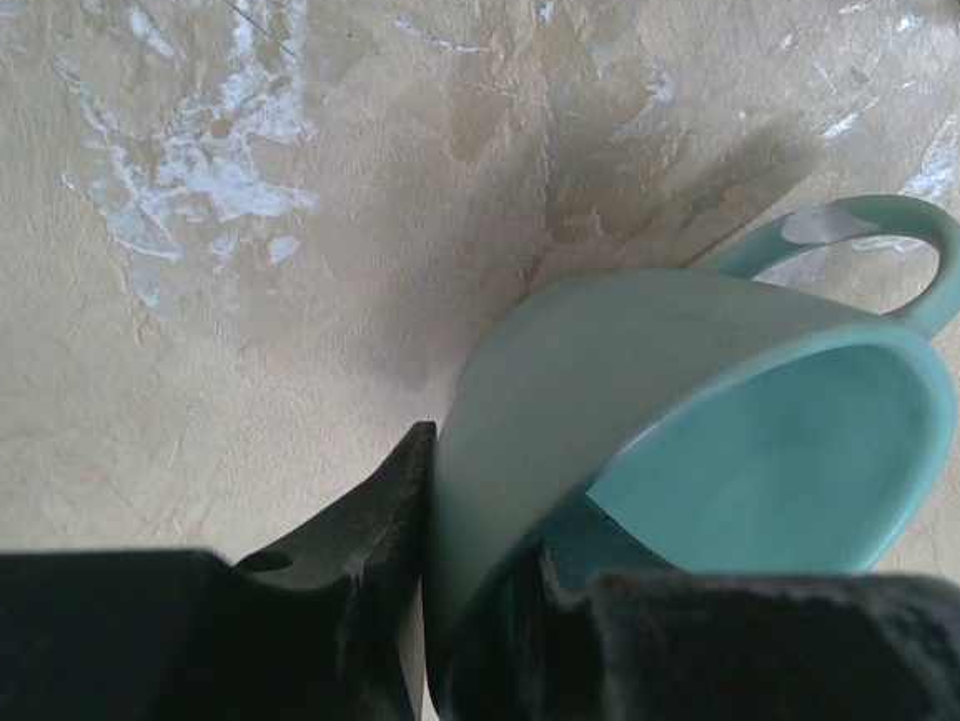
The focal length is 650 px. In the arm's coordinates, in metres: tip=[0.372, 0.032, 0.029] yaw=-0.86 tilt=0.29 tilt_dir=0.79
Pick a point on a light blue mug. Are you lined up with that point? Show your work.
Light blue mug: at (756, 472)
Spot straight below the gripper: (482, 392)
Offset right in the picture ≈ 0.054 m
Offset up in the picture ≈ 0.013 m (as if seen from straight overhead; perspective puts the point's pixel below the landing spot)
Picture right, in the arm's axes = (cos(yaw), sin(yaw)) = (cos(-0.86), sin(-0.86)) = (0.652, -0.758)
Picture up, in the arm's axes = (-sin(yaw), cos(yaw)) = (0.758, 0.652)
Move = offset right · picture right + offset up · picture up = 0.054 · (0.652, -0.758) + 0.013 · (0.758, 0.652) = (0.045, -0.032) m
Target = tip + move = (0.372, 0.032) + (0.045, -0.032) = (0.417, 0.000) m
Length of the move = √(0.045² + (-0.032)²) = 0.055 m
Lined up (within 0.02 m)? 0.055 ≥ 0.02, so no
